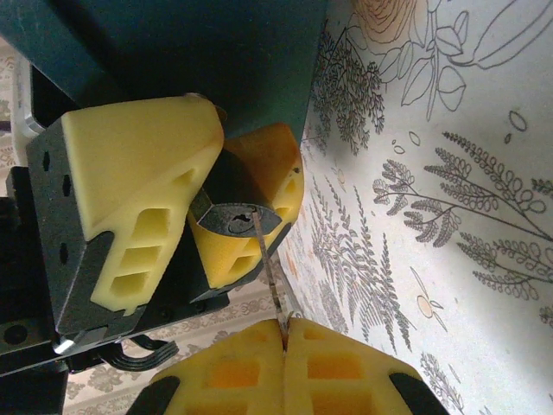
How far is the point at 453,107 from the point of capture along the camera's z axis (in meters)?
0.08

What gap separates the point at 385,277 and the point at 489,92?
0.09 m

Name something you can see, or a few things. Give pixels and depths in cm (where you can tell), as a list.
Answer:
- padlock (232,216): 9.9 cm
- key (270,271)

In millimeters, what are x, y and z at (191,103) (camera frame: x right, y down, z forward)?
(-22, -26, 86)

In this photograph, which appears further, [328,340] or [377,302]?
[377,302]

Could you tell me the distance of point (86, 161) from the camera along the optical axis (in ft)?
0.25

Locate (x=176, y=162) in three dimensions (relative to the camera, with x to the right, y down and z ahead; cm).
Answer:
(-2.4, -1.0, 8.0)

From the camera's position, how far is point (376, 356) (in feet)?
0.23

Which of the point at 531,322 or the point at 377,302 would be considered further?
the point at 377,302

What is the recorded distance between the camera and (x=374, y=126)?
0.386ft

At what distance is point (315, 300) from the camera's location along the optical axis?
13.68 inches

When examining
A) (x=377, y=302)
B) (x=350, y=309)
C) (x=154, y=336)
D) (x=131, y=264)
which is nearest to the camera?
(x=131, y=264)

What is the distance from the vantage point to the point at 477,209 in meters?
0.08

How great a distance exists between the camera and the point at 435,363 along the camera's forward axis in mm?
117

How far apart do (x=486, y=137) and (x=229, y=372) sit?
7.3cm

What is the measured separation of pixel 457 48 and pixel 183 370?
8.6cm

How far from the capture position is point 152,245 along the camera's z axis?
3.65 inches
